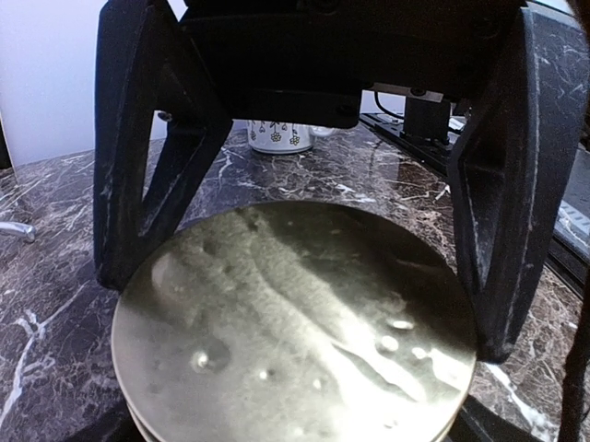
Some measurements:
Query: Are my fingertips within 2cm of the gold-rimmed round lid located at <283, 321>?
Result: No
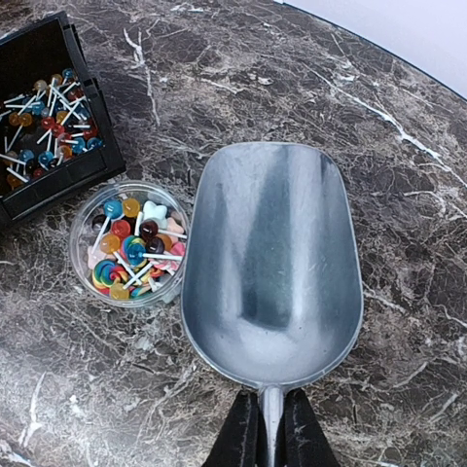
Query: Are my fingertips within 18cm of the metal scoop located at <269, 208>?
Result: Yes
